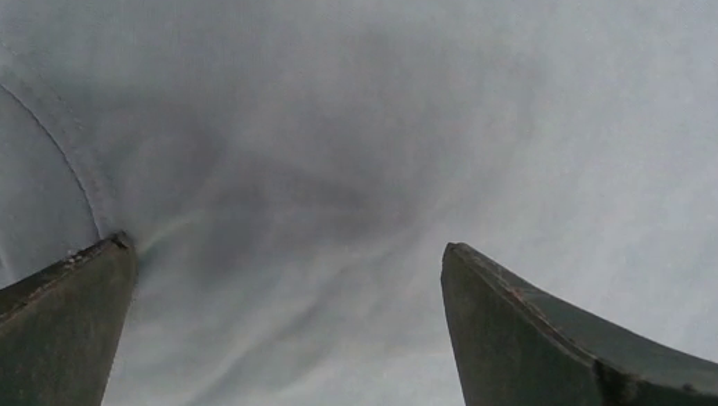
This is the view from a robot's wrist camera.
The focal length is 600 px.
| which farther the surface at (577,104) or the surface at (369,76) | the surface at (577,104) |
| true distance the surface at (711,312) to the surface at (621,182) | 83 mm |
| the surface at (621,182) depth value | 195 mm |
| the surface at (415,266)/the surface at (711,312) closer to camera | the surface at (415,266) |
